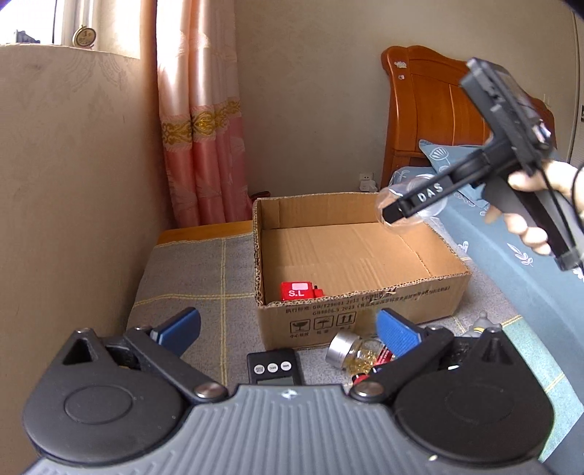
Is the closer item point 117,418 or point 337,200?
point 117,418

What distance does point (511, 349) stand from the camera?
0.066 meters

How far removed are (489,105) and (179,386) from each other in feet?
0.764

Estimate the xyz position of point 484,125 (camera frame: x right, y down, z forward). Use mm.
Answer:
(1135, -695, 1157)

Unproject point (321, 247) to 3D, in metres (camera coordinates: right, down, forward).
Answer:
(0.053, 0.003, 0.437)

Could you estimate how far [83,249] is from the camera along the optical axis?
26.4 centimetres

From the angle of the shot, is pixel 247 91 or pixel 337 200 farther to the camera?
pixel 247 91

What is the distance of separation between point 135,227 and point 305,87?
1.038 m

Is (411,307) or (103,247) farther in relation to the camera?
(103,247)

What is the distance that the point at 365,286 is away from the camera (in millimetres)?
356

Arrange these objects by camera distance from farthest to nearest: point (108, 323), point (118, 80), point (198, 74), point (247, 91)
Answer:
point (247, 91), point (198, 74), point (118, 80), point (108, 323)

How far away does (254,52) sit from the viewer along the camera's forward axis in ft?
3.231

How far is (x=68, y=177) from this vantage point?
0.756 ft

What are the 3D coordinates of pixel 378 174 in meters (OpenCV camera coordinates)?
(0.501, -0.394, 1.424)

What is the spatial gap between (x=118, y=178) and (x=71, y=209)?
0.150 metres

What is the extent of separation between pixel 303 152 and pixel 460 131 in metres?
0.868

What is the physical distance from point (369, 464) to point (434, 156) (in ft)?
4.355

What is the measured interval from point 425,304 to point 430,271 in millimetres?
103

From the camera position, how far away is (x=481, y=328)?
0.258 metres

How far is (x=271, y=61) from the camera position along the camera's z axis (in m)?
1.020

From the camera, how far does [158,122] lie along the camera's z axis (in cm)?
56.2

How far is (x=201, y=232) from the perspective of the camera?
0.499m

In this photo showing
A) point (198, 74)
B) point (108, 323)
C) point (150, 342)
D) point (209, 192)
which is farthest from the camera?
point (209, 192)
